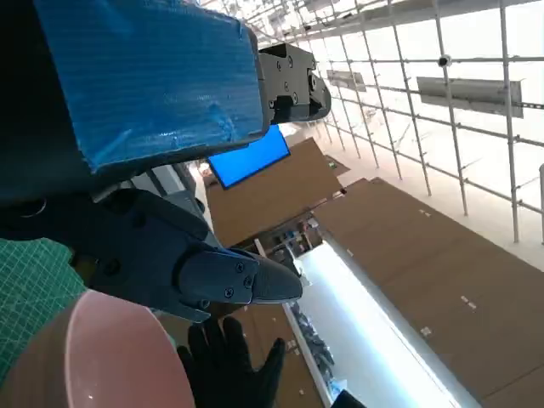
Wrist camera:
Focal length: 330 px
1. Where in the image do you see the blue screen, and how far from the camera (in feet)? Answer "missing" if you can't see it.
<251, 156>, 5 ft
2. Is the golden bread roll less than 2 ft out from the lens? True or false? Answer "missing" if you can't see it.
missing
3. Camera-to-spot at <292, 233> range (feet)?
The spot at <292, 233> sits about 14 ft away.
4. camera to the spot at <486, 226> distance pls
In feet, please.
Roughly 10 ft from the viewpoint.
